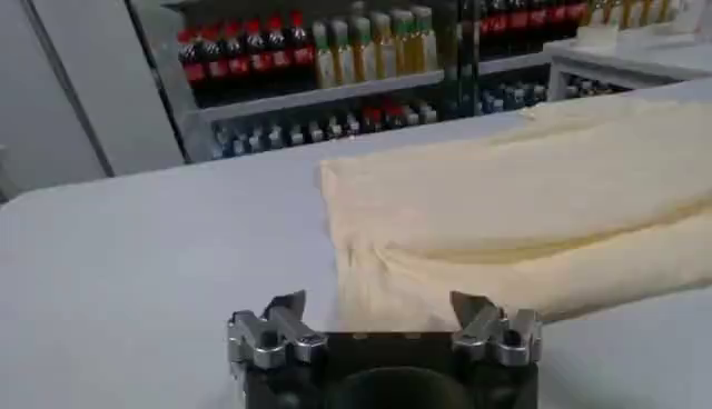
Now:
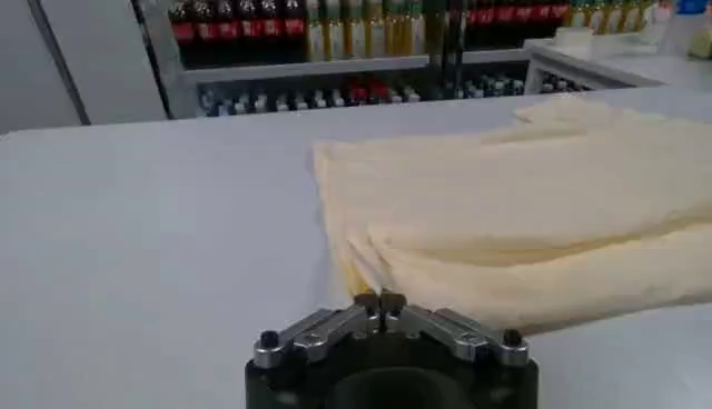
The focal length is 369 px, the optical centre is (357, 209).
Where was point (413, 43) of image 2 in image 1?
[425, 60]
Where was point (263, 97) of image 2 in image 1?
[277, 128]
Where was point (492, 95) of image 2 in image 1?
[512, 103]
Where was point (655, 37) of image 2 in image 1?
[690, 24]
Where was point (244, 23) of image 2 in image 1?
[253, 58]
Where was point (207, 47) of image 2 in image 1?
[219, 84]
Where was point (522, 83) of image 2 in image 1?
[544, 88]
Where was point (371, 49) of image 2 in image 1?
[382, 70]
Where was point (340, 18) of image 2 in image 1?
[349, 42]
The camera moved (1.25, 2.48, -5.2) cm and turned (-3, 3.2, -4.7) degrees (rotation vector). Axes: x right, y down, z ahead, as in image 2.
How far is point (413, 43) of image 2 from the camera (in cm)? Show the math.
Same point in image 1: (425, 60)
Lens distortion: small
Corrected for the turn = (425, 60) rotated by (3, -3.2, 4.7) degrees = (418, 44)
Shift in x = 418 − 413 = 5 px, too small to triangulate
Depth by eye ≈ 130.8 cm
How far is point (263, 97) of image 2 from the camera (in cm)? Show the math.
Same point in image 1: (277, 128)
Lens distortion: small
Corrected for the turn = (277, 128) rotated by (3, -3.2, 4.7) degrees = (262, 99)
Shift in y = 99 − 97 = 2 px, too small to triangulate
Depth by eye ≈ 139.0 cm
